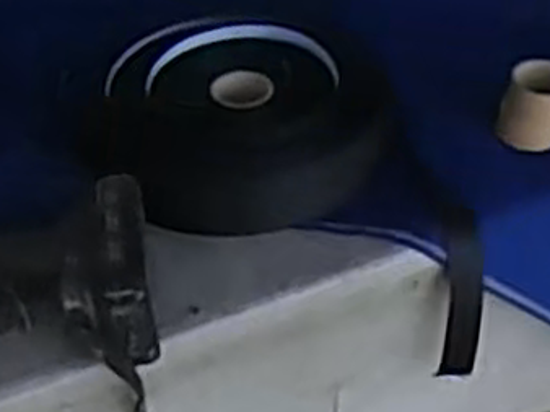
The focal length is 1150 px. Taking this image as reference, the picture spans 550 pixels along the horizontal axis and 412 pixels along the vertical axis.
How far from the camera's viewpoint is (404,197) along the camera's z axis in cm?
81.5

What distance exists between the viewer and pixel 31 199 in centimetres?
77.7

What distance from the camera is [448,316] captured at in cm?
82.7

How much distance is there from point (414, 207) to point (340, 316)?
0.309 feet

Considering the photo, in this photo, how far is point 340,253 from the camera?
2.579 ft

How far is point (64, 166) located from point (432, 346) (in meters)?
0.294

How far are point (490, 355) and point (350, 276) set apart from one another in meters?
0.192

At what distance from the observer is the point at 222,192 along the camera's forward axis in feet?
2.663

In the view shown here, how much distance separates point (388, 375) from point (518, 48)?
0.264 meters

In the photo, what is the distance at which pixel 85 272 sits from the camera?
0.679 meters

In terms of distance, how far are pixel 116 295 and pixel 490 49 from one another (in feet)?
1.204

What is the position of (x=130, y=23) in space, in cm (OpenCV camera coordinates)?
(-12.5, -15.8, 100.0)

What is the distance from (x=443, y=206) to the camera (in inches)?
31.48

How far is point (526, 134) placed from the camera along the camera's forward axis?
0.852 metres

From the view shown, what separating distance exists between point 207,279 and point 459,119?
9.16 inches

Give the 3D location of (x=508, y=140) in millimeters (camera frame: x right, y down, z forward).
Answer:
(168, -47, 858)

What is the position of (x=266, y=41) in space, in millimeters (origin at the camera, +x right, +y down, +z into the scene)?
(-7, -122, 865)

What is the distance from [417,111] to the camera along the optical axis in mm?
840
